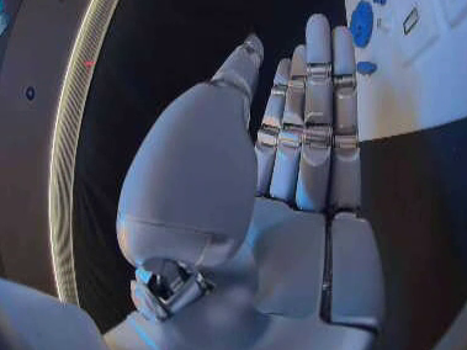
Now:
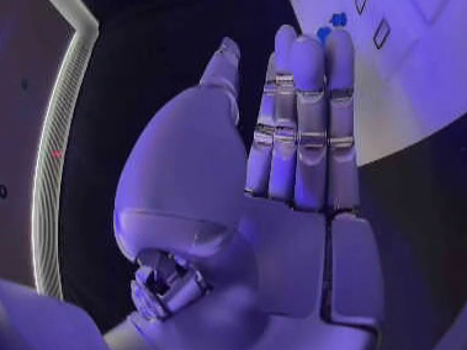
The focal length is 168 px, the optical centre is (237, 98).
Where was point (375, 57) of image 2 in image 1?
[401, 41]
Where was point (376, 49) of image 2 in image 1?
[404, 34]
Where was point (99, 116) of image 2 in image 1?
[133, 33]
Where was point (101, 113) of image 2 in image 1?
[136, 31]
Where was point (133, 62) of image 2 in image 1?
out of view
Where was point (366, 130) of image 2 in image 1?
[381, 106]
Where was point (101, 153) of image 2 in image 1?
[131, 67]
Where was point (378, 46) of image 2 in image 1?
[406, 31]
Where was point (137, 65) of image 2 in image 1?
out of view
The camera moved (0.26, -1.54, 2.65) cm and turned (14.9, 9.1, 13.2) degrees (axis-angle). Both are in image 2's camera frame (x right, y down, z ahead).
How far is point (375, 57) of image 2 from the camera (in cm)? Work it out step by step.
In image 1: (401, 41)
Lens distortion: too large to triangulate
Estimated depth ≈ 13.1 cm
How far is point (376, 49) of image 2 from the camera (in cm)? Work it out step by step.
In image 1: (404, 34)
Lens distortion: too large to triangulate
Estimated depth ≈ 12.6 cm
